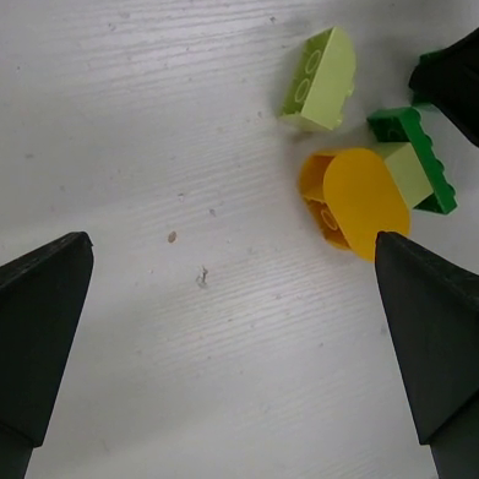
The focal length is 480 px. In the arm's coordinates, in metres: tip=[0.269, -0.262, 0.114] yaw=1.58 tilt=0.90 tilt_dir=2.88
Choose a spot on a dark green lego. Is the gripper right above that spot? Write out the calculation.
Dark green lego: at (398, 124)
Going straight down, the gripper lands at: (175, 217)
Gap right in the image ≈ 0.114 m
Gap up in the image ≈ 0.048 m
Image right, in the arm's axes = (cos(yaw), sin(yaw)) = (cos(1.58), sin(1.58)) = (-0.009, 1.000)
Image up, in the arm's axes = (-sin(yaw), cos(yaw)) = (-1.000, -0.009)
Move = gap right × image right + gap up × image up = 0.114 × (-0.009, 1.000) + 0.048 × (-1.000, -0.009) = (-0.049, 0.114) m
Target = tip + move = (0.269, -0.262) + (-0.049, 0.114) = (0.220, -0.148) m
Distance to move = √((-0.049)² + 0.114²) = 0.124 m
Lined up (within 0.02 m)? 0.124 ≥ 0.02, so no
